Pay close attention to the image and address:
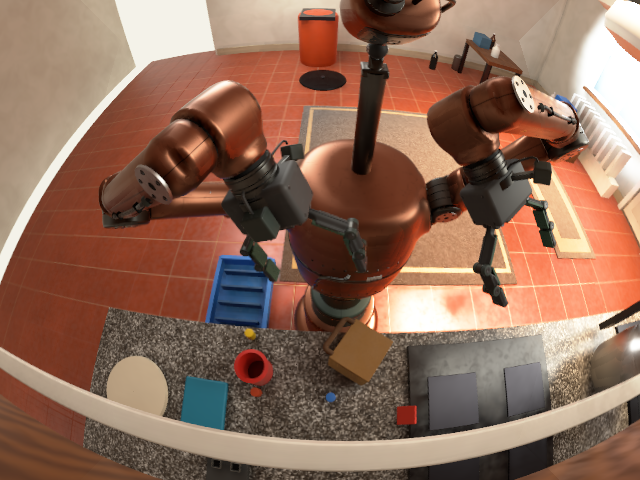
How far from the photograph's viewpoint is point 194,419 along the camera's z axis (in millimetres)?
751

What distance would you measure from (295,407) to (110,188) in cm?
79.1

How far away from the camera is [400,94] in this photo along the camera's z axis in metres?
3.518

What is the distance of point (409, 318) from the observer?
191.6 cm

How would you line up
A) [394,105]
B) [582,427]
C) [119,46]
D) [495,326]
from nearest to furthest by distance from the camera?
1. [582,427]
2. [495,326]
3. [394,105]
4. [119,46]

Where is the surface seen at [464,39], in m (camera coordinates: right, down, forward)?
(2.529, -3.509, 3.887)

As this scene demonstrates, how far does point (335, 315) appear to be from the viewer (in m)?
1.309

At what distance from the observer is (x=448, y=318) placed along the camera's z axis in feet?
6.253

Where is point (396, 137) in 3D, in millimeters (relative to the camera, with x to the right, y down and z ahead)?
(815, -1092, 2940)

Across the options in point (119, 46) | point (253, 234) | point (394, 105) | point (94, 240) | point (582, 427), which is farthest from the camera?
point (119, 46)

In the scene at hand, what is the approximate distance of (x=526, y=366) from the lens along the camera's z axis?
32.17 inches

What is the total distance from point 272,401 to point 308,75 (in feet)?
13.255

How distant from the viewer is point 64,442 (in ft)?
0.341

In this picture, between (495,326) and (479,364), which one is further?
(495,326)

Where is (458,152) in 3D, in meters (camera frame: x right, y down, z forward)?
(0.182, -0.115, 0.347)

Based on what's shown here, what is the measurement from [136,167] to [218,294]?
1.911m

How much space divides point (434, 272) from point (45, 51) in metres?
5.613

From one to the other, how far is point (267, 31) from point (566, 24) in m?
5.407

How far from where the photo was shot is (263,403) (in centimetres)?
81.3

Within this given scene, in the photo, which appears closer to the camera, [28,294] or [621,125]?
[28,294]

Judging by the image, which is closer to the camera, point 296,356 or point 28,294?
point 296,356

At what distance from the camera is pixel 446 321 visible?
6.215ft

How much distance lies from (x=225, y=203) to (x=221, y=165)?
2.68 inches
